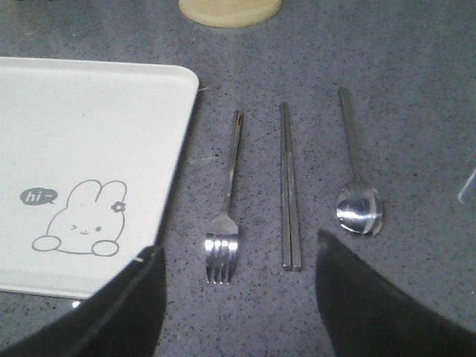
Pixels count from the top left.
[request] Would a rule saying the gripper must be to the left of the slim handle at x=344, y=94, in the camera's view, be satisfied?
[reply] yes
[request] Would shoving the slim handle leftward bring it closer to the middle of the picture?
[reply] yes
